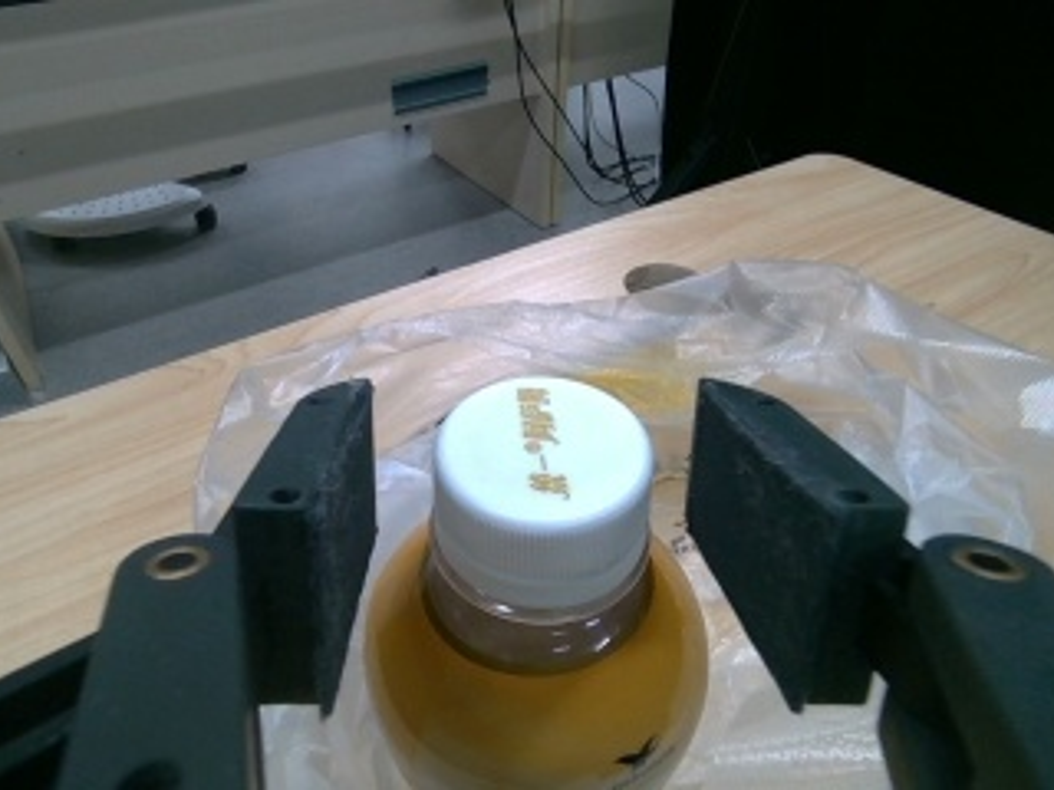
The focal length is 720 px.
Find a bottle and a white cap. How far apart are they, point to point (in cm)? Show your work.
Bottle: pixel (538, 659), depth ≈ 10.1 cm
White cap: pixel (541, 455), depth ≈ 9.5 cm
Difference in the image plane ≈ 2.9 cm
Depth difference = 10.1 − 9.5 = 0.6 cm
Distance = √(difference in the image plane² + depth difference²) = √(2.9² + 0.6²) = 3.0 cm
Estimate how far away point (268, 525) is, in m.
0.071
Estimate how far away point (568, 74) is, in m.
1.532
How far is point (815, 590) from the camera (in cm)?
7.3
